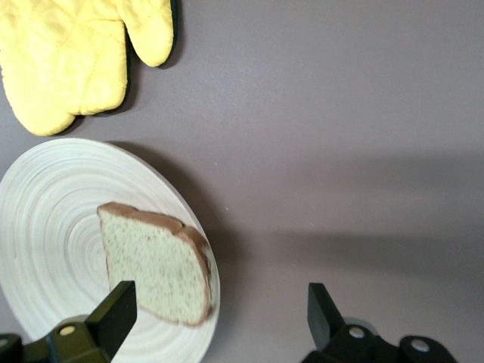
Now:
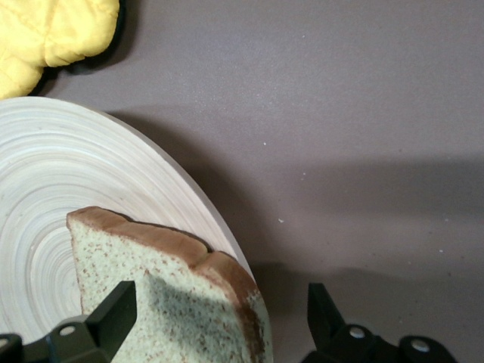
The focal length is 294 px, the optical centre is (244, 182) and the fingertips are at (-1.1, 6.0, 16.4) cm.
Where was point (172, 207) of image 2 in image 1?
[162, 202]
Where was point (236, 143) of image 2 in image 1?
[199, 163]
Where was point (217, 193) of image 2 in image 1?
[187, 193]
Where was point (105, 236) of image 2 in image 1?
[123, 219]
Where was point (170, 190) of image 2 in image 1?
[160, 192]
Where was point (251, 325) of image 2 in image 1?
[203, 261]
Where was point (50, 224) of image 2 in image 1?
[82, 213]
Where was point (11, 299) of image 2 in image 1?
[54, 263]
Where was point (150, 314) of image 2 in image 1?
[151, 262]
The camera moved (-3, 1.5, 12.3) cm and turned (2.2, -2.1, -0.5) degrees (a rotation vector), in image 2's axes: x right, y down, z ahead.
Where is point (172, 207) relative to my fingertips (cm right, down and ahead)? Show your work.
In image 1: (162, 202)
Lens distortion: small
Without the rotation = (162, 202) rotated by (-2.2, 2.1, 0.5) degrees = (173, 212)
Shift in y = 212 − 207 = 5 px, too small to triangulate
Estimated depth ≈ 15.3 cm
Right of the camera = (x − centre x) × depth ÷ focal length = (172 − 244) × 15.3 ÷ 294 = -3.7 cm
Down from the camera = (y − centre y) × depth ÷ focal length = (207 − 182) × 15.3 ÷ 294 = 1.3 cm
From the fingertips = (right, down, depth) − fingertips = (-3.7, 1.3, 15.3) − (-1.1, 6.0, 16.4) = (-2.6, -4.7, -1.1) cm
Would closing now pinch that exact spot? no
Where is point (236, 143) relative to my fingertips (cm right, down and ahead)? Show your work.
In image 1: (199, 163)
Lens distortion: small
Without the rotation = (199, 163) rotated by (-2.2, 2.1, 0.5) degrees = (210, 174)
Shift in y = 174 − 143 = 31 px
Pixels from centre = 174 − 182 = -8 px
Depth = (focal length × move down − pixels from centre × move ahead) ÷ shift = (294 × 1.5 − (-8) × 12.3) ÷ 31 = (441 − (-98.4)) ÷ 31 = 539.4 ÷ 31 = 17.4 cm
Right of the camera = (x − centre x) × depth ÷ focal length = (236 − 244) × 17.4 ÷ 294 = -0.5 cm
Down from the camera = (y − centre y) × depth ÷ focal length = (143 − 182) × 17.4 ÷ 294 = -2.3 cm
From the fingertips = (right, down, depth) − fingertips = (-0.5, -2.3, 17.4) − (-1.1, 6.0, 16.4) = (0.6, -8.3, 1.0) cm
Would closing now pinch that exact spot? no
